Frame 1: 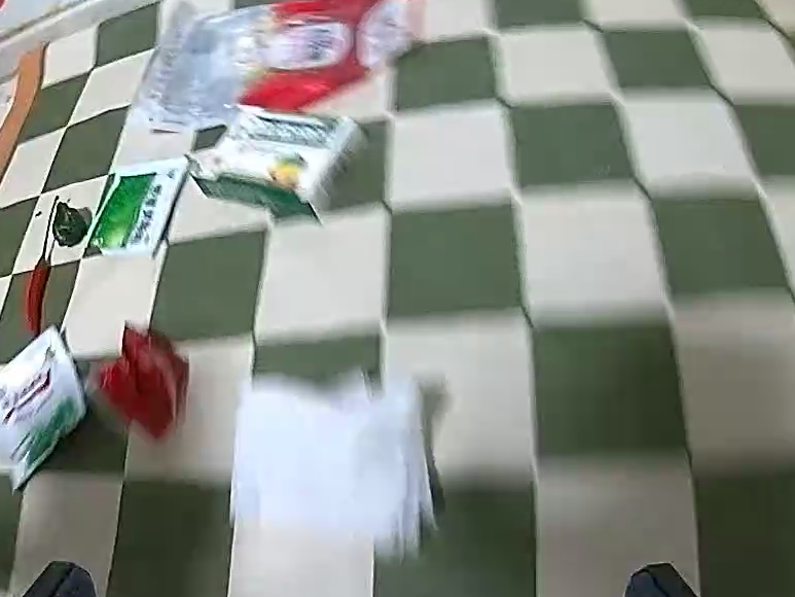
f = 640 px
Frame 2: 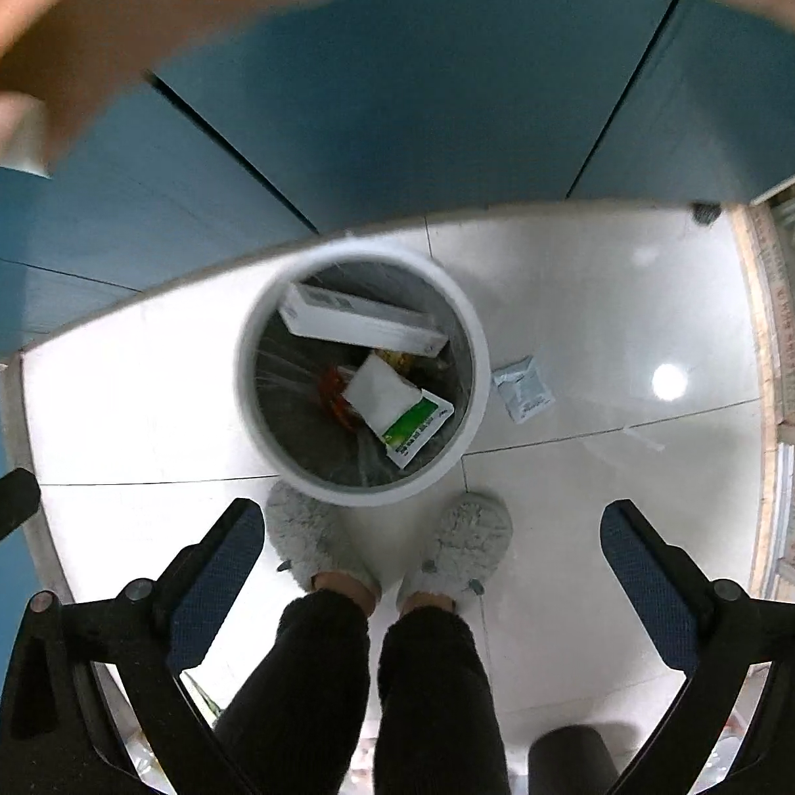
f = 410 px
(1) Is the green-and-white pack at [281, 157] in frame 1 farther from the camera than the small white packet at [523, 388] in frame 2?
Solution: nope
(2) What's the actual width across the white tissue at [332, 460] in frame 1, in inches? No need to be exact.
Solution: 4
